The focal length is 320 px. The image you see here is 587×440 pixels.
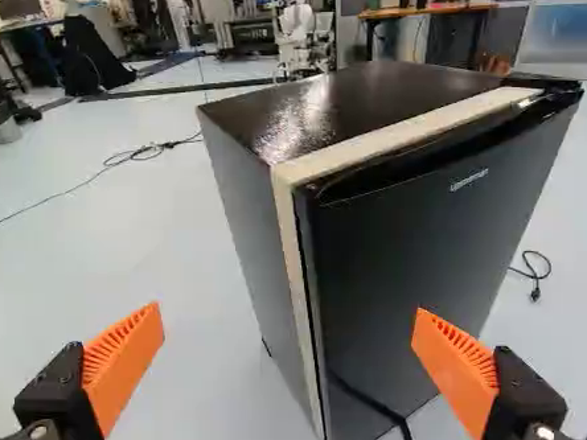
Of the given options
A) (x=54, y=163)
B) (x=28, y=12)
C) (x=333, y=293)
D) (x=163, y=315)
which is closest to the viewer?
(x=333, y=293)

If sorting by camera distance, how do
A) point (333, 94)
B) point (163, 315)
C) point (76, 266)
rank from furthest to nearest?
point (76, 266)
point (163, 315)
point (333, 94)

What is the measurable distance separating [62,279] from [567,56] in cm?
438.1

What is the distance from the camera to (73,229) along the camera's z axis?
1.855 metres

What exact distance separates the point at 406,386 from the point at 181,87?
5028 mm

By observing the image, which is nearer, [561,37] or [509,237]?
[509,237]

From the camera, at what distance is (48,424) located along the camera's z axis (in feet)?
0.316

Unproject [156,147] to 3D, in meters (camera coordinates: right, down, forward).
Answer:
(-1.217, -0.640, 2.851)

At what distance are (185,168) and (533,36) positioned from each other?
3.358 m

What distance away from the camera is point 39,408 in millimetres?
97

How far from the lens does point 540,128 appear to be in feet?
1.470

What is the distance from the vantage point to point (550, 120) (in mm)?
454

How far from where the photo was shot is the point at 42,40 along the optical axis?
17.561 ft

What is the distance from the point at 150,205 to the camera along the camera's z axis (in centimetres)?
199.8

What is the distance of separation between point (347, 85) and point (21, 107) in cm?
508.0

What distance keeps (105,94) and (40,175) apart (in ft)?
9.858

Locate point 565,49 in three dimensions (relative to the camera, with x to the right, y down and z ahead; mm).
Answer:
(2526, -1583, 3006)

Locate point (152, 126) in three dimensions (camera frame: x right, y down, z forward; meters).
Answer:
(-1.493, -0.987, 3.410)

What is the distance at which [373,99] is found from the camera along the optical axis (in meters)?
0.524

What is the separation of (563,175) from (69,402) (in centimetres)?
234.3

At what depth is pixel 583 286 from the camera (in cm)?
114.2

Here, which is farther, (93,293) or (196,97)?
(196,97)
